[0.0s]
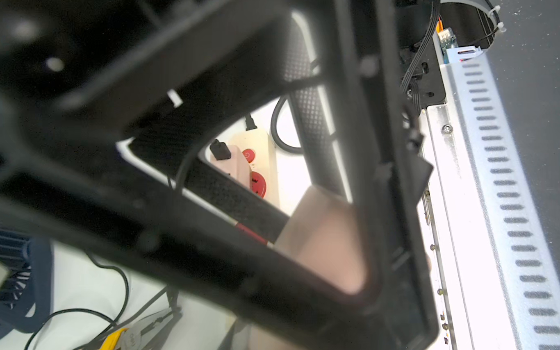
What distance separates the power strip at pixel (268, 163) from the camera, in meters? 0.310m.
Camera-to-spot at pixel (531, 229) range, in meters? Somewhere near 0.219m.
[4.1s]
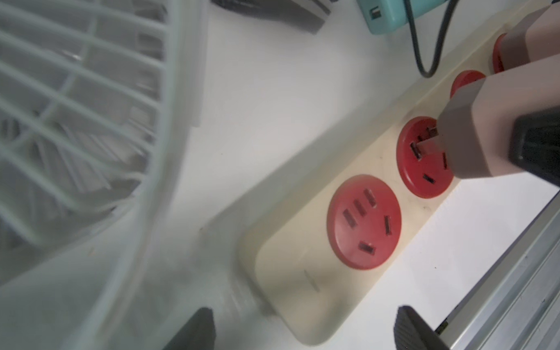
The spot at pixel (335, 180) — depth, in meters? Close to 0.113m.
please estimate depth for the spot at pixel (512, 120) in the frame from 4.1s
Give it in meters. The depth is 0.084m.
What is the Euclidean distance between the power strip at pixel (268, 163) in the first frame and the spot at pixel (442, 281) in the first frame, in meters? About 0.197m apart.
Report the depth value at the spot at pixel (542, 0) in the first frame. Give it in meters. It's roughly 0.290m from the lens.
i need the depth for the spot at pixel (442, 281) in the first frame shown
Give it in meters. That's 0.227m.
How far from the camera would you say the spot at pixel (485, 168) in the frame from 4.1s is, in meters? That's 0.094m.
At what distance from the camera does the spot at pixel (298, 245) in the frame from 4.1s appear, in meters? That's 0.107m.
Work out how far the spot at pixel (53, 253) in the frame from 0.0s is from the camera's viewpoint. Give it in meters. The spot at pixel (53, 253) in the frame from 0.0s sits about 0.352m away.
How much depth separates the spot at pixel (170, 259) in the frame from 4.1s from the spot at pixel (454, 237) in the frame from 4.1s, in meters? Roughly 0.052m farther from the camera.
